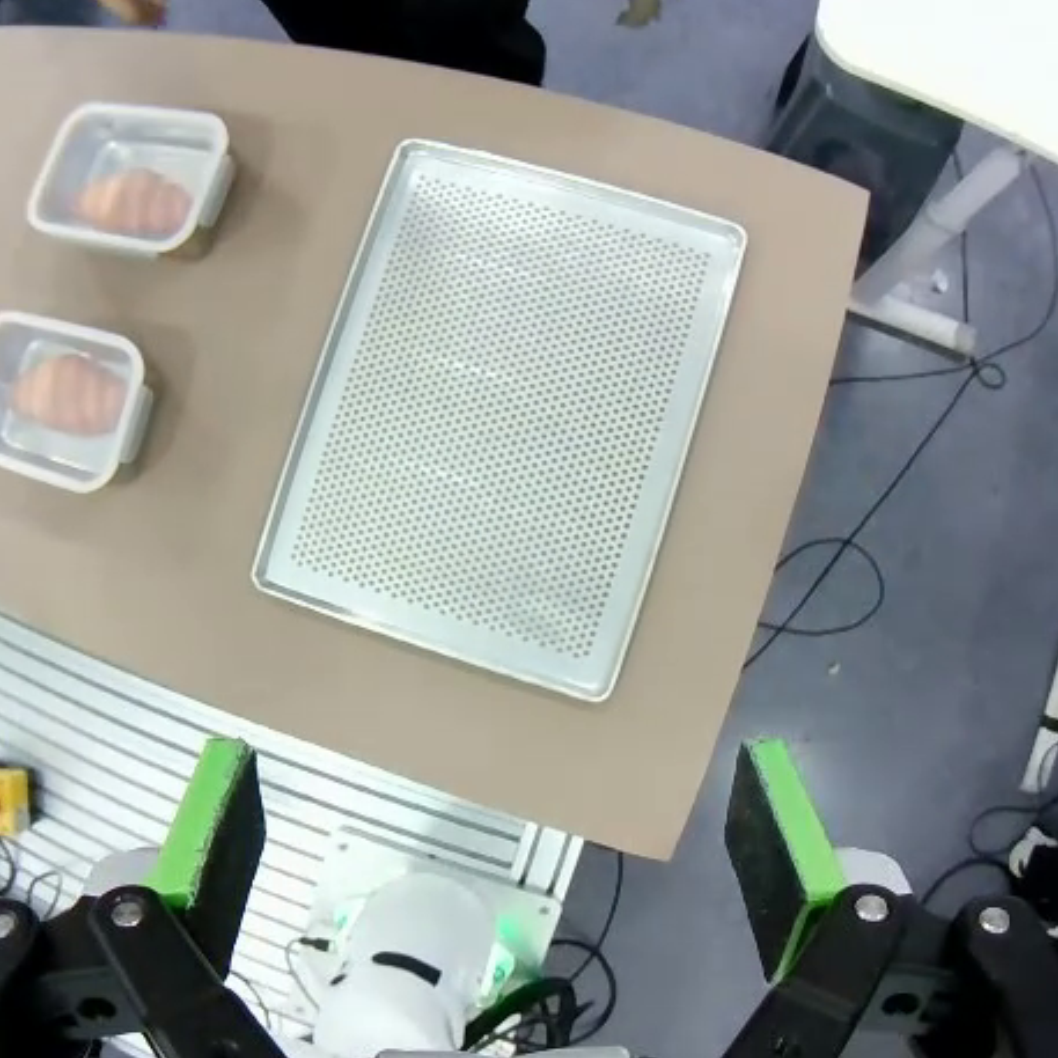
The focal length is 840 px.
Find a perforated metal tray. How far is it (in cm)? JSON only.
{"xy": [503, 410], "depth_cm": 66.9}
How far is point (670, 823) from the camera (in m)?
0.644
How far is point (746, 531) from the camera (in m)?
0.647
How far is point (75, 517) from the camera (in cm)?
70.3
